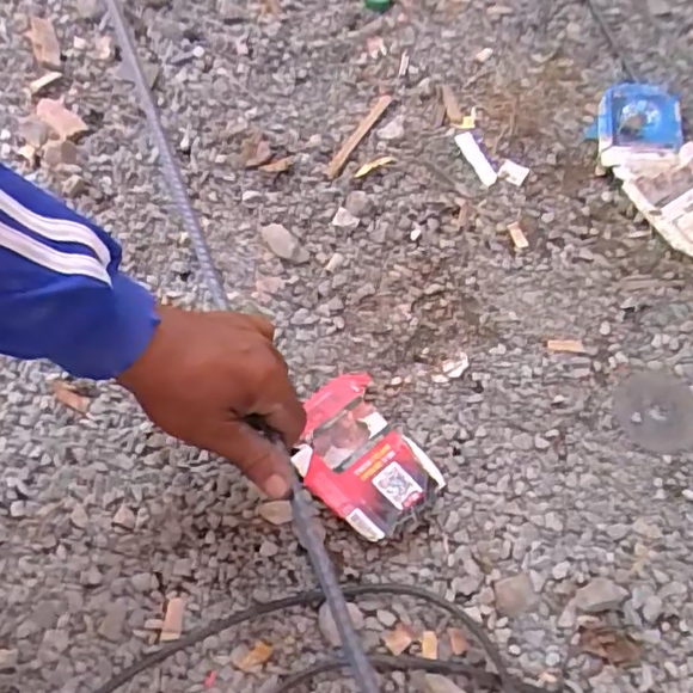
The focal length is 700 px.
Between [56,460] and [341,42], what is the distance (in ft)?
1.568

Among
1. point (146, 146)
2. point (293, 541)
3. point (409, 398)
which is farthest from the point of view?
point (146, 146)

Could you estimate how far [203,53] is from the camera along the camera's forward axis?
665mm

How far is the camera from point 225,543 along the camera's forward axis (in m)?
0.478

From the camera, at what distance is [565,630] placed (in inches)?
18.04

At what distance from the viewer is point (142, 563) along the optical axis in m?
0.466

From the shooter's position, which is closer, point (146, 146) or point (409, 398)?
point (409, 398)

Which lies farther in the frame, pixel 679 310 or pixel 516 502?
pixel 679 310

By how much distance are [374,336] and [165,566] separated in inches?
9.01

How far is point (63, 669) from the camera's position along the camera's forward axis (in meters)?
0.438

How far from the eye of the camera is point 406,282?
22.81 inches

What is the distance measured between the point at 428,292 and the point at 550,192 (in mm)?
162

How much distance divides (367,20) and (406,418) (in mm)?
427

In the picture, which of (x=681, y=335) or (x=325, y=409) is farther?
(x=681, y=335)

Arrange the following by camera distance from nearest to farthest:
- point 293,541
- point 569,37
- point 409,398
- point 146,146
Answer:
point 293,541 < point 409,398 < point 146,146 < point 569,37

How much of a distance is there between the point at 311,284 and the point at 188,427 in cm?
20.8

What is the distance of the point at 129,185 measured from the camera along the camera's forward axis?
0.596 metres

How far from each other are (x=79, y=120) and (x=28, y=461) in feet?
1.000

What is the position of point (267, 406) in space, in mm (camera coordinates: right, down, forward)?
(-47, 35, 413)

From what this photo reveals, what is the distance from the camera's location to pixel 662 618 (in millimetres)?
466

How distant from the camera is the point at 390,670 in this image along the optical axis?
449 millimetres

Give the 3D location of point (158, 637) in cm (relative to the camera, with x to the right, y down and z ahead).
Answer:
(-11.9, 18.4, 44.4)

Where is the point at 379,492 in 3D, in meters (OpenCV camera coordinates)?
(0.023, 0.102, 0.488)
